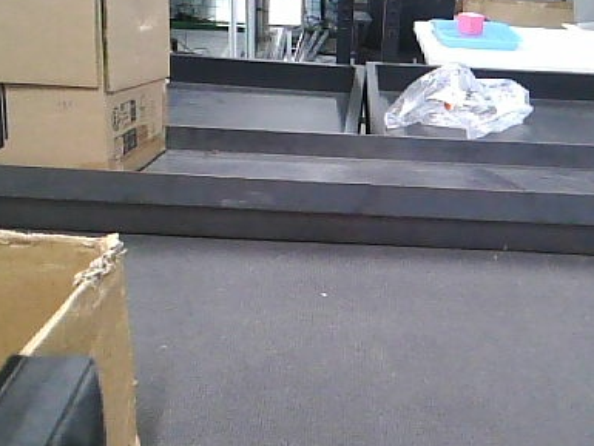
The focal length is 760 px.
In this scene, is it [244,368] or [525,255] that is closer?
[244,368]

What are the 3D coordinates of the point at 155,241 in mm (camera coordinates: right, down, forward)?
(-159, 21, 879)

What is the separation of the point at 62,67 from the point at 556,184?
2.101ft

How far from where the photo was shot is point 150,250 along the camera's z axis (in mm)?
856

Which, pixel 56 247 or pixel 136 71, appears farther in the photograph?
pixel 136 71

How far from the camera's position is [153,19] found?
38.36 inches

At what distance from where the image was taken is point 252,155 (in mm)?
1105

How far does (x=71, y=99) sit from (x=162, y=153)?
0.251 meters

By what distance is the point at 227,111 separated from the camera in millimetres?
1524

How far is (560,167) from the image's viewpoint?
1078mm

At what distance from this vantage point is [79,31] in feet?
2.683

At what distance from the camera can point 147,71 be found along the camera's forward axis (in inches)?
38.36

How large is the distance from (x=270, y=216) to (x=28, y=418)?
2.518ft

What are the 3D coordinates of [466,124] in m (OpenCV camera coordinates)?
(0.331, -0.193, 1.463)

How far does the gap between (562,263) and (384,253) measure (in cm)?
20.0

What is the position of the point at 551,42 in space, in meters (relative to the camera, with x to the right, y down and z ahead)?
(0.730, -0.519, 2.130)

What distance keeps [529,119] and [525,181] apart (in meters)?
0.583

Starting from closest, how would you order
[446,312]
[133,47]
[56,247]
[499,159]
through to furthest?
1. [56,247]
2. [446,312]
3. [133,47]
4. [499,159]

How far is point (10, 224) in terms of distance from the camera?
0.887 meters

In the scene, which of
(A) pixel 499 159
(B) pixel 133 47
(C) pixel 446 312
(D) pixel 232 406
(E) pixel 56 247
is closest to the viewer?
(E) pixel 56 247

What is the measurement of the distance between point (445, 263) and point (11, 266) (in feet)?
1.639

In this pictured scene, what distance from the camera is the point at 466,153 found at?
109.4 centimetres

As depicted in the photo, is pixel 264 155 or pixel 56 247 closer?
pixel 56 247
